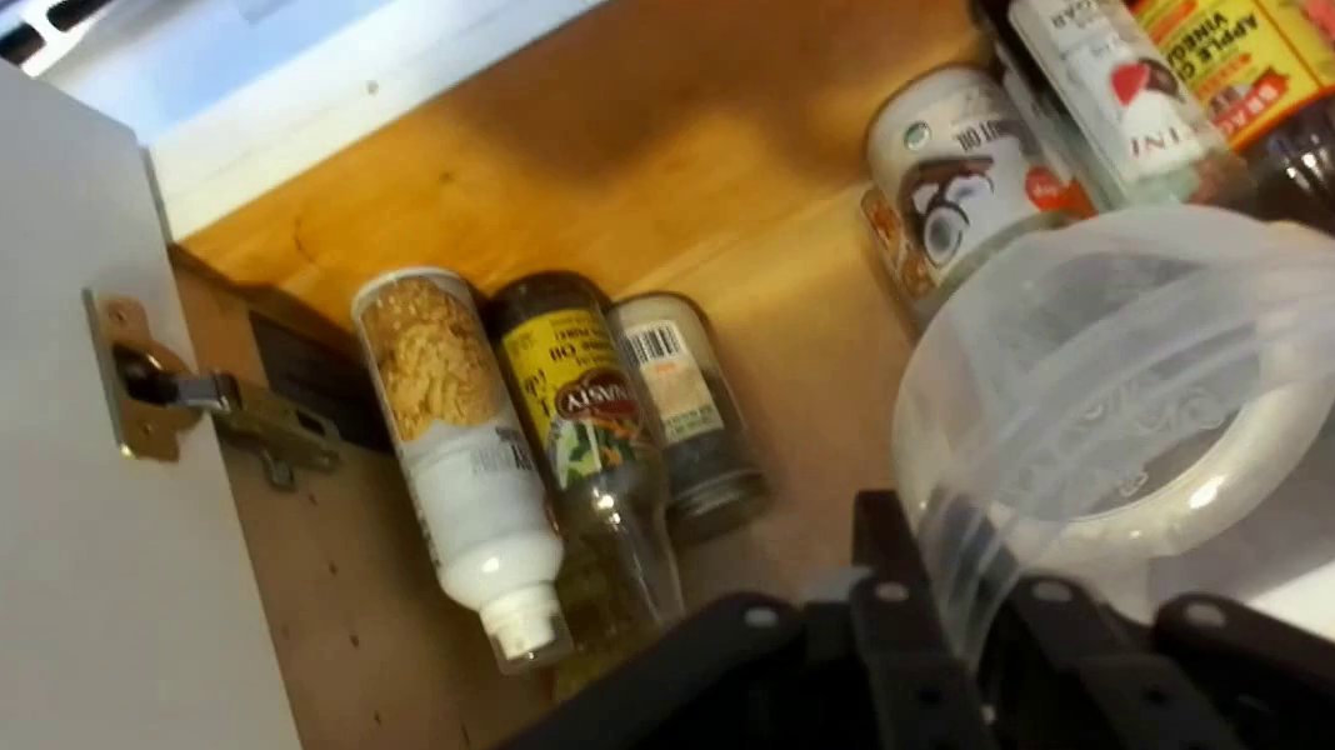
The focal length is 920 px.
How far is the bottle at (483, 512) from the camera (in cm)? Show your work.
Physical size ≈ 19.5 cm
Endpoints: (403, 270), (535, 665)
Size in the image = √((535 - 403)² + (665 - 270)²) = 416 px
Depth = focal length × physical size / size in the image = 920 × 19.5 / 416 = 43.1 cm
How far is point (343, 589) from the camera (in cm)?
37.2
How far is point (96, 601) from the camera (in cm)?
25.1
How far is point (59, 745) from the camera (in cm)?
22.2
